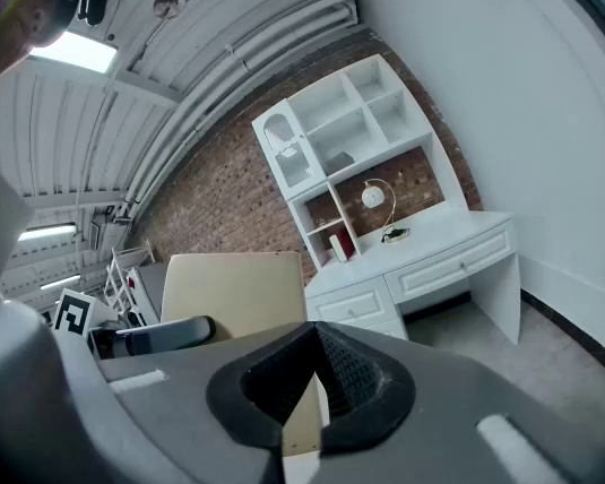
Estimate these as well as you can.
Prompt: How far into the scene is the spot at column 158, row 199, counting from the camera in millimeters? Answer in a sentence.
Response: The camera is separated from the spot at column 158, row 199 by 2150 mm.

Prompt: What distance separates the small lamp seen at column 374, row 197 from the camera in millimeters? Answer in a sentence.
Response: Measured from the camera, the small lamp seen at column 374, row 197 is 919 mm away.

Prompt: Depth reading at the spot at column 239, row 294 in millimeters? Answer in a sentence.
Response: The spot at column 239, row 294 sits 174 mm from the camera.

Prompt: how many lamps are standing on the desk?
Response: just one

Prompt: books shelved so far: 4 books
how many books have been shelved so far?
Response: 4 books have been shelved so far.

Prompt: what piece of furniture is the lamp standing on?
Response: the white desk

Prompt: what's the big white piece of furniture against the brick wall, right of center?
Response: a desk with a shelf hutch

